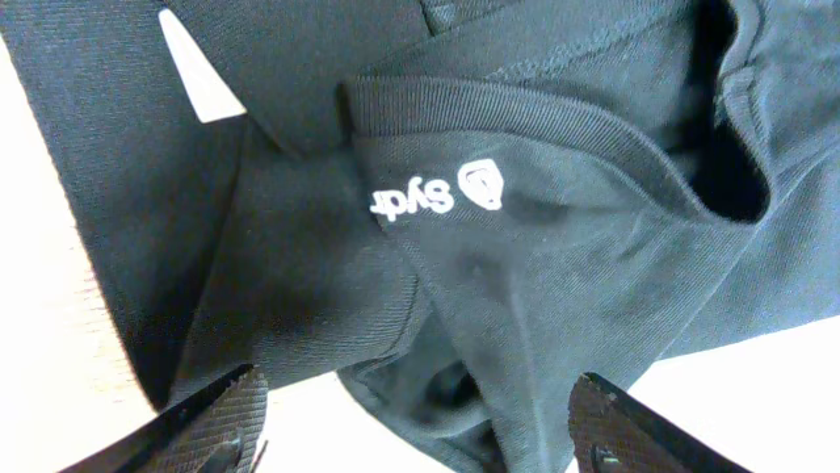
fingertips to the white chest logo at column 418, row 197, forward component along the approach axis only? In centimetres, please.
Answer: about 4.8 cm
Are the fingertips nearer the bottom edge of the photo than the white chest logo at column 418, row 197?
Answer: yes
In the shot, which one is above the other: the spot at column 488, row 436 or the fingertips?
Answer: the fingertips
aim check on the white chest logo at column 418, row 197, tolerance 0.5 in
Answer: no
